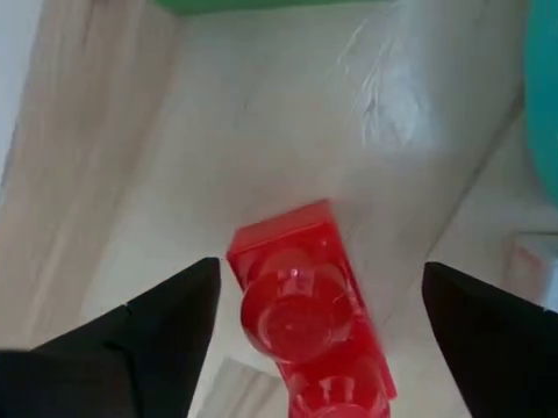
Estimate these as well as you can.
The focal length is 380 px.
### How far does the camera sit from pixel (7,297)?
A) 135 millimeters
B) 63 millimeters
A

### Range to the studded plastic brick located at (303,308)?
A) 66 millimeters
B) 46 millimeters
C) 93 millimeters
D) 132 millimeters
C

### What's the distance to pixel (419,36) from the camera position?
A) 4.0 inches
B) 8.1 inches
A

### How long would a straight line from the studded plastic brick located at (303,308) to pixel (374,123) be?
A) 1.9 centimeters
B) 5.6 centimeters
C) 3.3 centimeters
B

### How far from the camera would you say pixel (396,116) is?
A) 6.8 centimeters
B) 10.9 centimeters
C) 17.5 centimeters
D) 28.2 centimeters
B

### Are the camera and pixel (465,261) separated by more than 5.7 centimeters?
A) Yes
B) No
A

